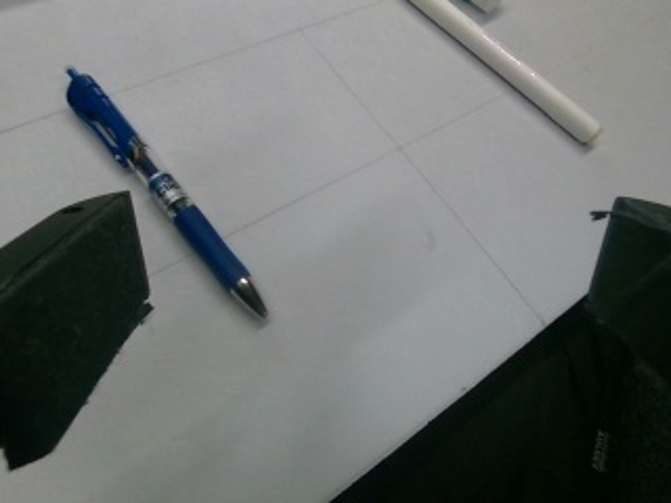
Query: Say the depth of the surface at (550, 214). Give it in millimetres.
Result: 224 millimeters
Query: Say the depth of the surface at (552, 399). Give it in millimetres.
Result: 218 millimeters
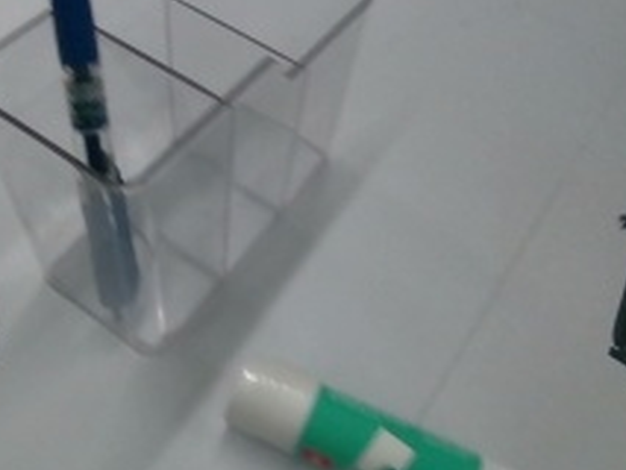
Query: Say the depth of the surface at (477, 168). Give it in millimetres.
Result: 306 millimeters
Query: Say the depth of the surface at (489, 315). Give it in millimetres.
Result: 261 millimeters
